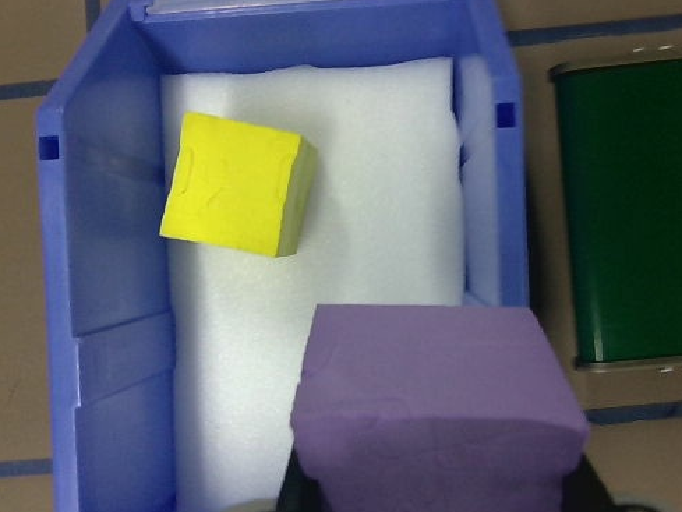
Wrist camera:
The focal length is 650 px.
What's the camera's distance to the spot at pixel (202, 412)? ~38.8 cm
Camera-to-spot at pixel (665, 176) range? ~32.2 cm
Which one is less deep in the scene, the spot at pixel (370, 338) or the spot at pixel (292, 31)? the spot at pixel (370, 338)
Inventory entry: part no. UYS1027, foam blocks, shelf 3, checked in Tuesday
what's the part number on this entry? UYS1027
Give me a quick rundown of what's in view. A blue plastic bin lined with white padding sits on a tan surface with dark blue lines, with a yellow block inside it. A purple block is in the foreground at the bottom, partly covering the bin. Off to the right there's a dark green object with metallic-looking edges.
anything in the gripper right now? Yes, it appears to be holding the purple block.
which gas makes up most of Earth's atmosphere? Nitrogen
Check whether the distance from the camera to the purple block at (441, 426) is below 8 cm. no
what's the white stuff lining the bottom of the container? It looks like a sheet of soft white foam or padding.
